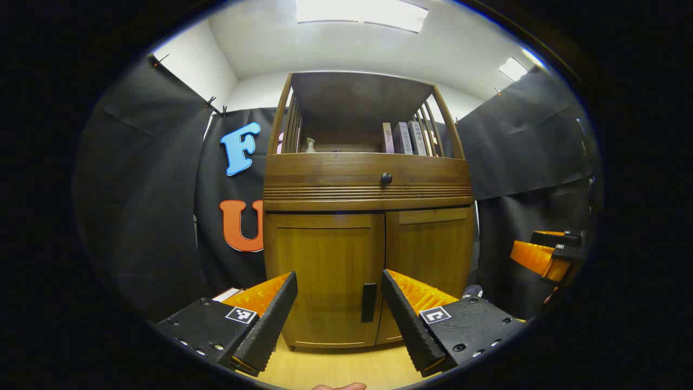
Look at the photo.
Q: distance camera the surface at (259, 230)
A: approximately 78.5cm
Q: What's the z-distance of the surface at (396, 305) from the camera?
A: approximately 9.9cm
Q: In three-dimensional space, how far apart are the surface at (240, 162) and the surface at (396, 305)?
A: approximately 100.7cm
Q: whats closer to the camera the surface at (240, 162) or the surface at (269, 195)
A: the surface at (269, 195)
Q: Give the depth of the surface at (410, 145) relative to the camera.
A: approximately 66.1cm
